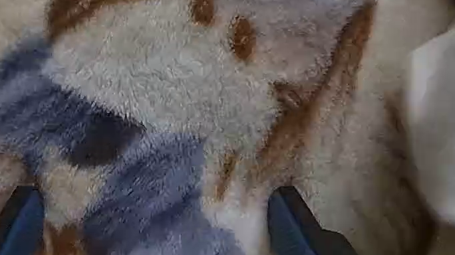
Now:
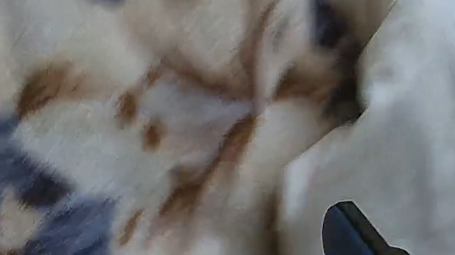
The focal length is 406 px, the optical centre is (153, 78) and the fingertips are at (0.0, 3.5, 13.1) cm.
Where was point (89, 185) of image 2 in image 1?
[163, 122]
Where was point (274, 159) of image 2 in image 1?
[404, 60]
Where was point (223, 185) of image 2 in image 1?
[338, 104]
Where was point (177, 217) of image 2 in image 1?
[284, 155]
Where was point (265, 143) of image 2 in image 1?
[385, 43]
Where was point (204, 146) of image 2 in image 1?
[310, 53]
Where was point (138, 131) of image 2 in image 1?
[219, 41]
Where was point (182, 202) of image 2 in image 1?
[289, 133]
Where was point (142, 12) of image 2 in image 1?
out of view
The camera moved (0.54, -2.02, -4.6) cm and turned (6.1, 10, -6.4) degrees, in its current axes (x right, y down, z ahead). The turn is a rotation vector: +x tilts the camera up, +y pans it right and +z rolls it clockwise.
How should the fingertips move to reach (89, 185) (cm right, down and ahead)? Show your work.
Same point in image 1: (163, 122)
Lens distortion: too large to triangulate
Depth: about 14.4 cm
Right of the camera: about -2.4 cm
Down from the camera: about 3.9 cm
From the fingertips = (right, down, depth) - fingertips = (-2.4, 3.9, 14.4) - (0.0, 3.5, 13.1) = (-2.4, 0.4, 1.3) cm
Is that point where the fingertips would close? maybe
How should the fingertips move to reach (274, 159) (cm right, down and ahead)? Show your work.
Same point in image 1: (404, 60)
Lens distortion: too large to triangulate
Depth: about 15.9 cm
Right of the camera: about 4.9 cm
Down from the camera: about 3.3 cm
From the fingertips = (right, down, depth) - fingertips = (4.9, 3.3, 15.9) - (0.0, 3.5, 13.1) = (4.9, -0.2, 2.8) cm
Is that point where the fingertips would close? no
